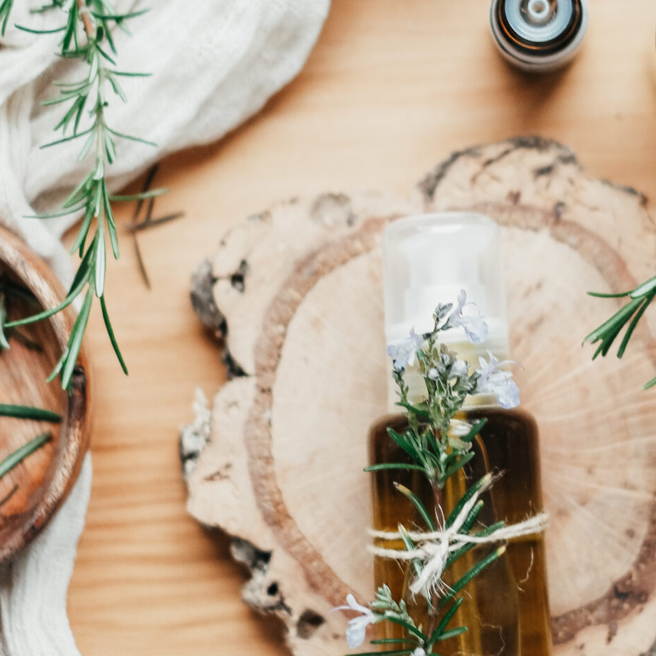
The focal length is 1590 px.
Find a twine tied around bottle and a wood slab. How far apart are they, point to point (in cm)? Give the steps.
Twine tied around bottle: pixel (447, 547), depth ≈ 35.2 cm
Wood slab: pixel (576, 401), depth ≈ 40.6 cm
Gap in the image plane ≈ 3.9 cm
Depth gap = 40.6 − 35.2 = 5.4 cm
Total distance = √(gap in the image plane² + depth gap²) = √(3.9² + 5.4²) = 6.7 cm
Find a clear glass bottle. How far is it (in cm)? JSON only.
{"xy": [498, 451], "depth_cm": 37.6}
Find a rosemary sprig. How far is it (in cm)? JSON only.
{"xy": [437, 527], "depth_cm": 36.5}
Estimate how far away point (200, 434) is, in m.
0.410
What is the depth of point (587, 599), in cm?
40.0
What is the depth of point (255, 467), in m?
0.406
